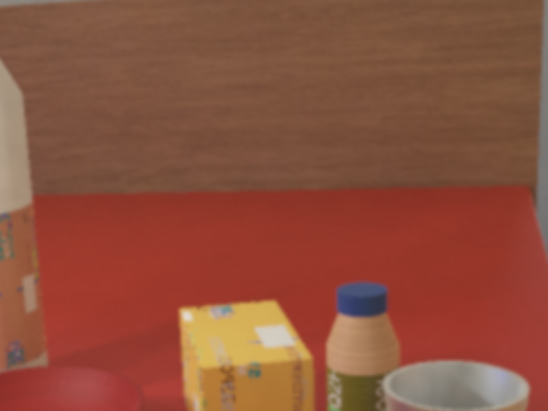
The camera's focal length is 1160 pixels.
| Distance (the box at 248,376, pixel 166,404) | 5.7 inches |
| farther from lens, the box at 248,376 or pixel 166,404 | pixel 166,404 |
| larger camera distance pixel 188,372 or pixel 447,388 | pixel 188,372 |
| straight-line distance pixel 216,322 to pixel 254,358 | 3.1 inches |
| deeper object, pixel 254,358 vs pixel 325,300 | pixel 325,300 |
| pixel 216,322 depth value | 31.8 inches |
